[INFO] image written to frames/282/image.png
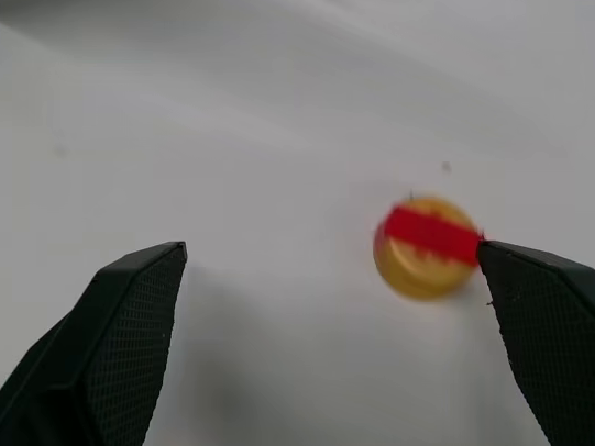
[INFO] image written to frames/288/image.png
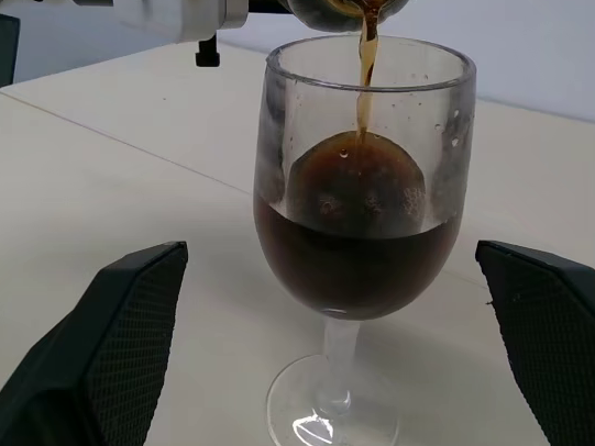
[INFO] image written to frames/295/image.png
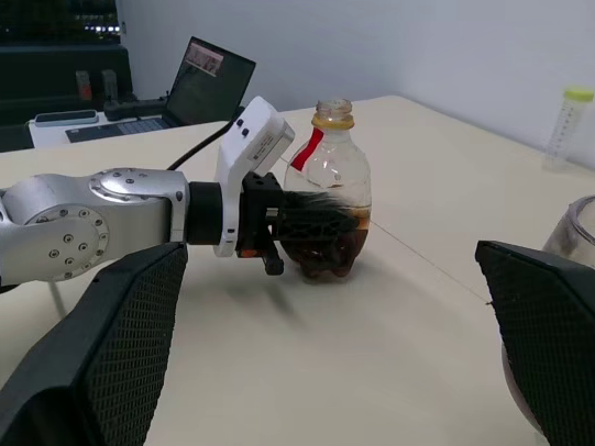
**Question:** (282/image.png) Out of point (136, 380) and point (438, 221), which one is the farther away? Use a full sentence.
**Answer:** Out of point (136, 380) and point (438, 221), the one further from the camera is point (438, 221).

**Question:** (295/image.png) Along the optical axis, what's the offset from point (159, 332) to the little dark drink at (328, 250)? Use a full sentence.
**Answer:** Seen from the camera, the little dark drink at (328, 250) lies further off than point (159, 332) by about 27.0 centimeters.

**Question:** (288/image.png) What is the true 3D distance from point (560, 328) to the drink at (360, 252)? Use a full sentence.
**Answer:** Measured point to point, point (560, 328) and the drink at (360, 252) are 6.6 centimeters apart.

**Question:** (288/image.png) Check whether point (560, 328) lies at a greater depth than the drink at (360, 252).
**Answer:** No

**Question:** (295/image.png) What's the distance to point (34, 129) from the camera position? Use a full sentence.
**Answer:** The estimated depth of point (34, 129) from the camera is 97.5 centimeters.

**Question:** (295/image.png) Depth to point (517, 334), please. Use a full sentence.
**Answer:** The range from the camera to point (517, 334) is 8.8 centimeters.

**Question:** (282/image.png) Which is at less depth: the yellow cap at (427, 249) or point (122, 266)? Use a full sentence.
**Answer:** Out of the yellow cap at (427, 249) and point (122, 266), closest to the camera is point (122, 266).

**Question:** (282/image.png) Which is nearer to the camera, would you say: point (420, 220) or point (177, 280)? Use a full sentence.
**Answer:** Of point (177, 280) and point (420, 220), the one nearer the lens is point (177, 280).

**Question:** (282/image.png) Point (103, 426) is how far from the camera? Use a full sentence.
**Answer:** Seen from the camera, point (103, 426) lies at a depth of 6.1 centimeters.

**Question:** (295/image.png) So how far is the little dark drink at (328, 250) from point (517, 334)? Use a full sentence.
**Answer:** A straight line from the little dark drink at (328, 250) to point (517, 334) would be 26.7 centimeters long.

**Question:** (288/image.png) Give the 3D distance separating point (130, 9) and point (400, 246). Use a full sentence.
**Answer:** The 3D distance between point (130, 9) and point (400, 246) comes to 10.9 centimeters.

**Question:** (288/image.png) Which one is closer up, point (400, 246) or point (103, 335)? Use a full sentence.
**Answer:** Between point (400, 246) and point (103, 335), the one that comes first in depth is point (103, 335).

